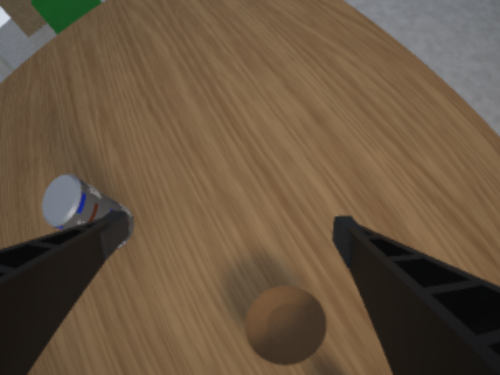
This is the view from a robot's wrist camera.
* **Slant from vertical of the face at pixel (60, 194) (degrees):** 90
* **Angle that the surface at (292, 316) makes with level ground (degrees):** 0
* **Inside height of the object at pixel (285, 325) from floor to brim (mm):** 25
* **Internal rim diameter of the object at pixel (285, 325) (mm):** 83
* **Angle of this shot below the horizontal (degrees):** 64
